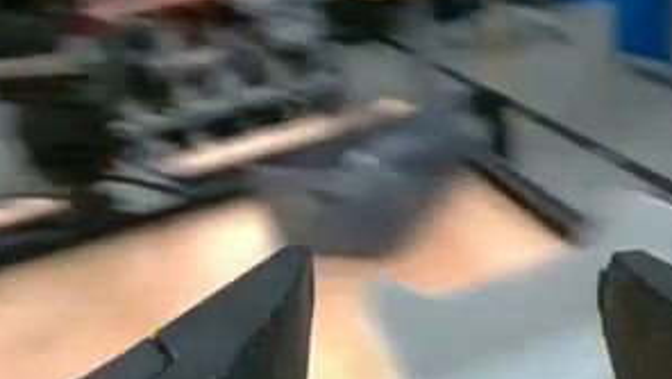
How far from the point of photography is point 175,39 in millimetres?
2385

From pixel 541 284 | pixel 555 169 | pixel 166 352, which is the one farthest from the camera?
pixel 555 169

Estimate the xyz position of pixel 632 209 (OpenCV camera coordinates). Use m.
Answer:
(0.181, 0.012, 0.437)

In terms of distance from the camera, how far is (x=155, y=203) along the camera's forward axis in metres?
0.753

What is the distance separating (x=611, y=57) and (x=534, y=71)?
400mm

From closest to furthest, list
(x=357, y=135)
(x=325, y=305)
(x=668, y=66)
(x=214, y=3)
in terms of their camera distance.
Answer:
(x=325, y=305), (x=357, y=135), (x=214, y=3), (x=668, y=66)

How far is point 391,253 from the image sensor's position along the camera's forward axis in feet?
1.973

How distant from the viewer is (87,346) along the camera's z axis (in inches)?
22.72

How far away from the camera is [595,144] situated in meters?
2.720

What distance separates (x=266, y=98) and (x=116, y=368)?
239.4 cm

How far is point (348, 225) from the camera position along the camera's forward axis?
1.944 ft

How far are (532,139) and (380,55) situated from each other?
113.5cm

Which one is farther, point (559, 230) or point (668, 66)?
point (668, 66)

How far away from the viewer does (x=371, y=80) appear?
3610 mm

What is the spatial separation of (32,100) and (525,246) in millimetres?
380

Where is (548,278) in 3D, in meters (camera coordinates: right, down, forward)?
(0.133, 0.055, 0.453)

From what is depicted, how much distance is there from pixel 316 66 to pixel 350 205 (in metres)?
1.873

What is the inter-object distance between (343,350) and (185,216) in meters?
0.310

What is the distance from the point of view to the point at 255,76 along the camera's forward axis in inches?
95.68

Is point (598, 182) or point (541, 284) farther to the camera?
point (598, 182)

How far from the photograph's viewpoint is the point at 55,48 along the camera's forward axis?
505 millimetres

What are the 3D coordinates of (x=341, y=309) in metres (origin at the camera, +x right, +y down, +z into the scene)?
(0.005, 0.088, 0.551)
